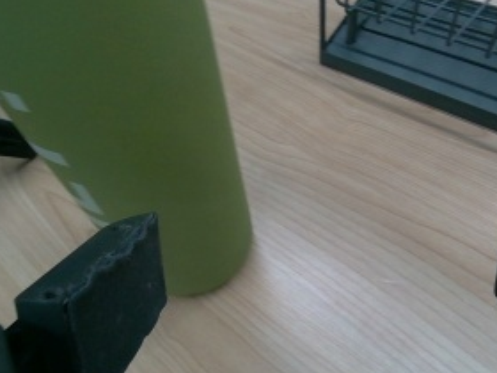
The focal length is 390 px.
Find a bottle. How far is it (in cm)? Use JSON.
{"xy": [125, 126], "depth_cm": 11.3}
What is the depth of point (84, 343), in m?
0.062
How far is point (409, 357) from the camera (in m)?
0.182
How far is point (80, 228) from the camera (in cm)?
23.9
